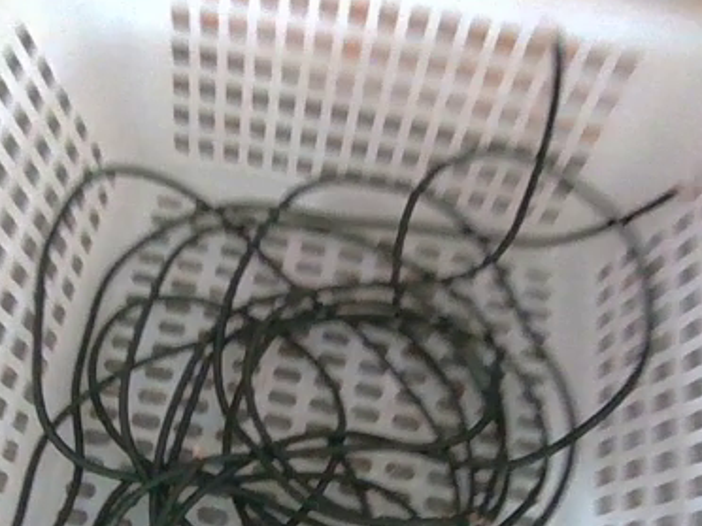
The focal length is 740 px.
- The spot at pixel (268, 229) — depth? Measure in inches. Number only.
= 11.8
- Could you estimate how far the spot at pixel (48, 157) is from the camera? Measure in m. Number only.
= 0.254
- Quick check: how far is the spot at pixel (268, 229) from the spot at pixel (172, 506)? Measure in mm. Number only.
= 117
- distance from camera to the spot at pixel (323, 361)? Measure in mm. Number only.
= 280
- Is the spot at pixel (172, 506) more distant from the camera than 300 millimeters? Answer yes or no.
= No
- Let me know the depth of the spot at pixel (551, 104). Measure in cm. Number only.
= 27.3
